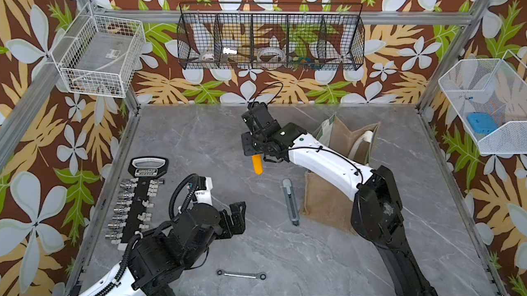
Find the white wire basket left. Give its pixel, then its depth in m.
(98, 55), 0.861 m
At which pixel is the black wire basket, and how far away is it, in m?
(294, 36), 0.982 m
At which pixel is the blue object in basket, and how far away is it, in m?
(480, 122), 0.824 m
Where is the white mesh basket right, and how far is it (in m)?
(505, 110), 0.831 m
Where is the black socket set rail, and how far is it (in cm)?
(130, 210), 93.3 cm
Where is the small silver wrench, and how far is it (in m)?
(260, 276), 0.821 m
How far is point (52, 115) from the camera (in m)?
0.780
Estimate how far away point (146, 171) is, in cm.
101.4
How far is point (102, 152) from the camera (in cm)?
103.7
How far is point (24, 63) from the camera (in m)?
0.684
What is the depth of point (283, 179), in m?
1.001
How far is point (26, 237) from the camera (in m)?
0.693
